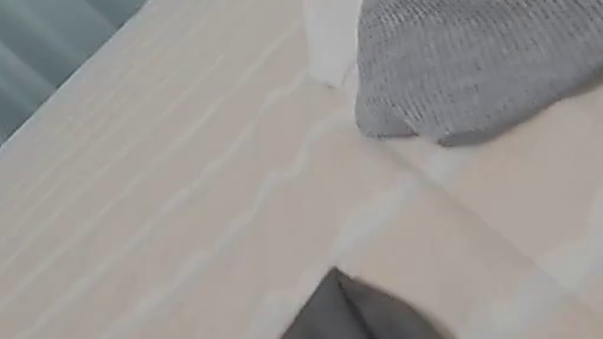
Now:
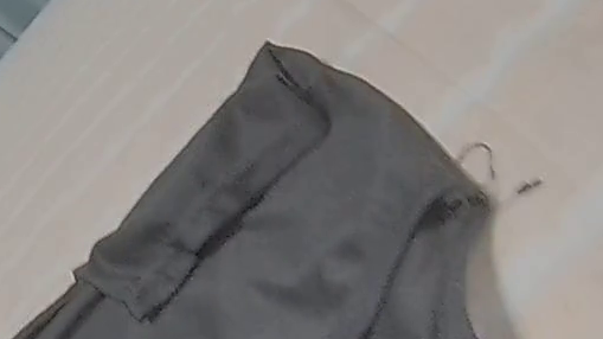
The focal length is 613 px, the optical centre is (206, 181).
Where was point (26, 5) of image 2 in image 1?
[13, 110]
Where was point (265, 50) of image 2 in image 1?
[333, 283]
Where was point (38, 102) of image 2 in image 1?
[2, 241]
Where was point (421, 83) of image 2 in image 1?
out of view
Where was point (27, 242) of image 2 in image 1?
out of view
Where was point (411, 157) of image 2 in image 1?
out of view
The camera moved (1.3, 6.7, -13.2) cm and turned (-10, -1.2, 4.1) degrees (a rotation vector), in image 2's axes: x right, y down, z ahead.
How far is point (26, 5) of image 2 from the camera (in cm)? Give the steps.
Match in image 1: (13, 110)
Lens distortion: too large to triangulate
Depth ≈ 156.1 cm
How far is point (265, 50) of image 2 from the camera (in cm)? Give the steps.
Match in image 1: (333, 283)
Lens distortion: small
Corrected for the turn = (333, 283) rotated by (10, 1.2, -4.1) degrees = (348, 166)
Parallax in y = 166 − 50 = 116 px
Pixels from centre = 166 − 181 = -15 px
Depth = (focal length × move down − pixels from centre × move ahead) ÷ parallax = (613 × 6.7 − (-15) × (-13.2)) ÷ 116 = (4107.1 − 198) ÷ 116 = 3909.1 ÷ 116 = 33.7 cm
